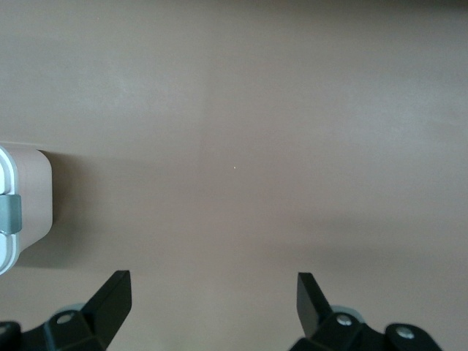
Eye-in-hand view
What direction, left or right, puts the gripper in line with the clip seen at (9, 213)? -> Left, no doubt.
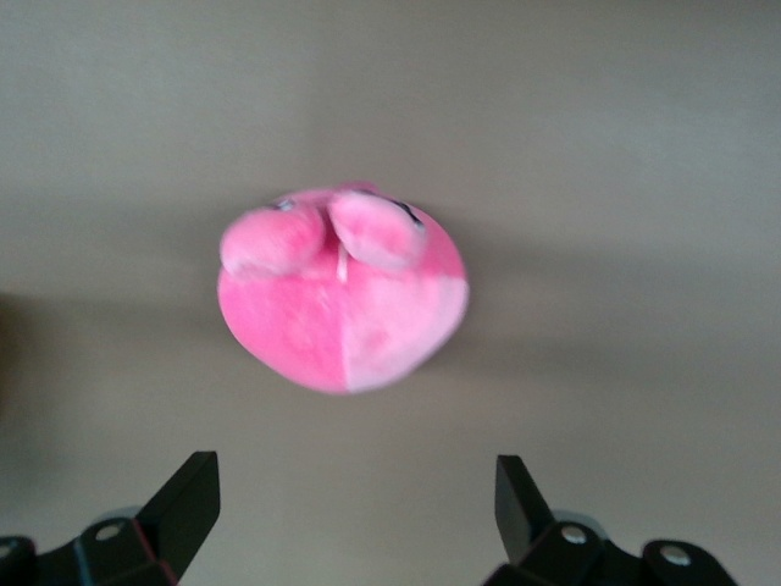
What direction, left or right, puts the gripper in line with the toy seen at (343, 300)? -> Left, no doubt.
